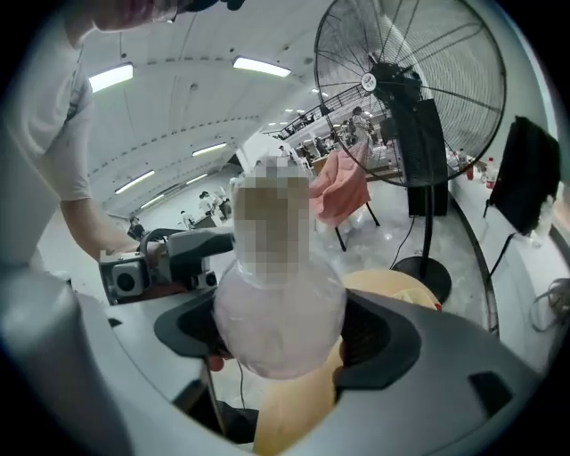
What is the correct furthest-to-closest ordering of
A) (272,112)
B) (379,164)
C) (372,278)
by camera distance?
(272,112)
(379,164)
(372,278)

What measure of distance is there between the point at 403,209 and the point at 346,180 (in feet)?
3.168

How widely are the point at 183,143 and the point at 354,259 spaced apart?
487.3 cm

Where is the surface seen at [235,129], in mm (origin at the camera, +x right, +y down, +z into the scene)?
(-1704, -3426, 4044)

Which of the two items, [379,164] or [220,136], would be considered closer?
[379,164]

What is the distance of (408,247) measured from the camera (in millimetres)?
898

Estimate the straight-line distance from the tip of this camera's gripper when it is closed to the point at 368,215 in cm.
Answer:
186.3

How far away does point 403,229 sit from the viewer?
42.82 inches

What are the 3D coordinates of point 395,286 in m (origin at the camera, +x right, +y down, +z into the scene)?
(0.347, 0.187, 0.325)

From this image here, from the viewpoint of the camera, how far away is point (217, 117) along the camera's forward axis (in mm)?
2811

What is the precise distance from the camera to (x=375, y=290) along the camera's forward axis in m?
0.353

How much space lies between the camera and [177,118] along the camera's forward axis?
1966mm

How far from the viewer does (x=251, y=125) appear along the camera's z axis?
170.73 inches

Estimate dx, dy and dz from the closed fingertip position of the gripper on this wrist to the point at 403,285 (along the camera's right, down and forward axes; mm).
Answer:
(372, 129, 206)

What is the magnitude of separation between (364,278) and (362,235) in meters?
1.093

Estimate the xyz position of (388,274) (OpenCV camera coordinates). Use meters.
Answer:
(0.355, 0.165, 0.373)

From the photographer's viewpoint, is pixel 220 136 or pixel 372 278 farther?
pixel 220 136

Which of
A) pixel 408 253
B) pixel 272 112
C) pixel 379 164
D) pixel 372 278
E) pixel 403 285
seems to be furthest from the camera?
pixel 272 112

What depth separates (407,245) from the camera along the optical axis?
3.020 feet

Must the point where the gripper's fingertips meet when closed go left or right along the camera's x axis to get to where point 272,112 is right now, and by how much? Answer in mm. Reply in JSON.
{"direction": "left", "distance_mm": 346}

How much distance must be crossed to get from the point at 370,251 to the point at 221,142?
571.7 centimetres

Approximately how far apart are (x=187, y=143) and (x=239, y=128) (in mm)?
1907

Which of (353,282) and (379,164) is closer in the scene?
(353,282)

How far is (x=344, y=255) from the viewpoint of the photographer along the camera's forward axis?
1.239 meters

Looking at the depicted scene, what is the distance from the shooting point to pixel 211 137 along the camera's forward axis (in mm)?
3708

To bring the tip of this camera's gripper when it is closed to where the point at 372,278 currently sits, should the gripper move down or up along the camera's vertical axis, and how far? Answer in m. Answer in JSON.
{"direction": "down", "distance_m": 0.127}

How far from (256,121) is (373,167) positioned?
14.114ft
